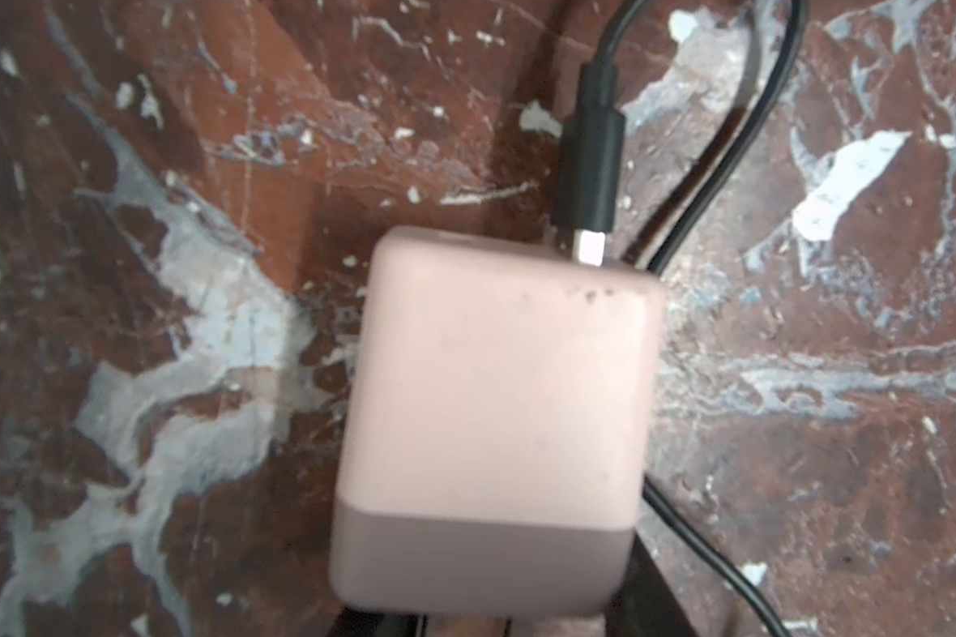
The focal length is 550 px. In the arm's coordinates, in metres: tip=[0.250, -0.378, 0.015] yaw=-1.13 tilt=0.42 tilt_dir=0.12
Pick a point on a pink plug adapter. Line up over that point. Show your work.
Pink plug adapter: at (428, 545)
Going straight down, the gripper lands at: (499, 534)
Error right in the picture ≈ -0.013 m
Error up in the picture ≈ 0.016 m, ignoring height (the point only appears below the landing spot because of the viewpoint)
Picture right, in the arm's axes = (cos(yaw), sin(yaw)) = (cos(-1.13), sin(-1.13)) = (0.427, -0.904)
Picture up, in the arm's axes = (-sin(yaw), cos(yaw)) = (0.904, 0.427)
Move = error right · picture right + error up · picture up = -0.013 · (0.427, -0.904) + 0.016 · (0.904, 0.427) = (0.009, 0.019) m
Target = tip + move = (0.250, -0.378) + (0.009, 0.019) = (0.259, -0.359) m
Distance to move = √(0.009² + 0.019²) = 0.021 m
Lined up to begin with (within 0.02 m)? 0.021 ≥ 0.02, so no
